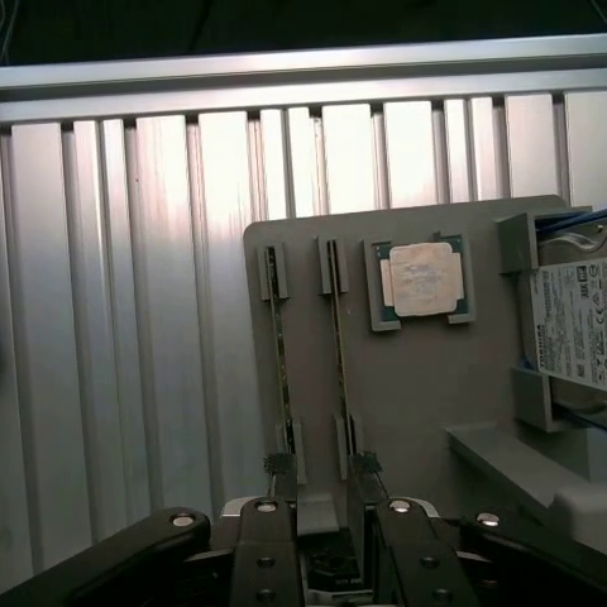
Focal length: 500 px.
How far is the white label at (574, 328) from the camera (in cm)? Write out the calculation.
True span ≈ 6.2 cm
Edges: (569, 263), (580, 384)
Apparent span = √((580 − 569)² + (384 − 263)²) = 121 px
Depth = focal length × true span / apparent span = 500 × 6.2 / 121 = 25.6 cm
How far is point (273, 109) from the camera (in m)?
0.322
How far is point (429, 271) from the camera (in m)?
0.302
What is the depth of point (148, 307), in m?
0.318
